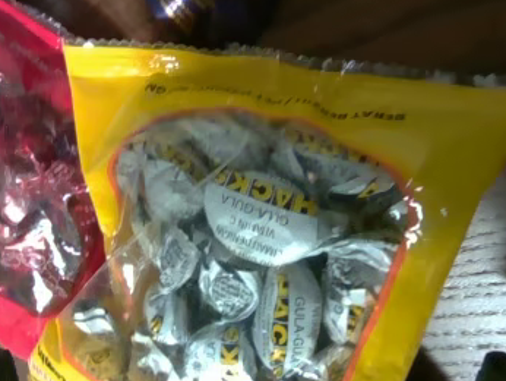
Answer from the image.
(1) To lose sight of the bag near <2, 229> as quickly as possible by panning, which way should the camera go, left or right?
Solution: Right
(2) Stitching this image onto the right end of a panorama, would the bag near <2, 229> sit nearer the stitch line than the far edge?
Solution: Yes
